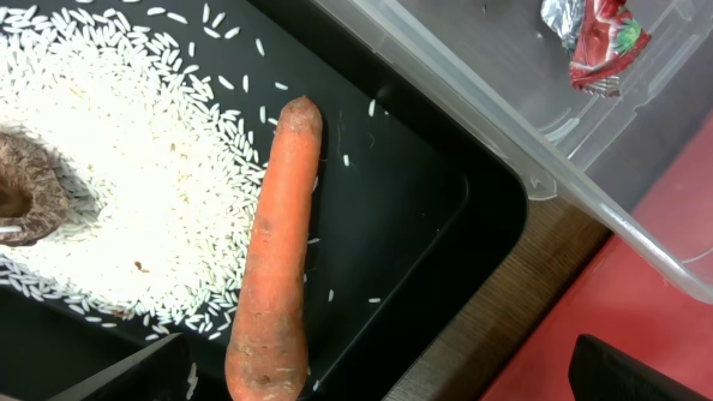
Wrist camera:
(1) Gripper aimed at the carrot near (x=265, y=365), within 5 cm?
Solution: no
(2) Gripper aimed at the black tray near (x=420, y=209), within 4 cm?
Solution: yes
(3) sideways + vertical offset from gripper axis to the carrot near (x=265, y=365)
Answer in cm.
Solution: It's 5.2 cm left and 6.1 cm down.
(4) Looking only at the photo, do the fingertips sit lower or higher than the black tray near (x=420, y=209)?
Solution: The fingertips are lower in the photo.
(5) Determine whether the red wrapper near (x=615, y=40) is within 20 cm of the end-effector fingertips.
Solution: yes
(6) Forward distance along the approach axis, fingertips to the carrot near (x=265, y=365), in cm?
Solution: It's 5.3 cm.
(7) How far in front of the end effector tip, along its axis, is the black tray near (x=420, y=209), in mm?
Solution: It's 108 mm.
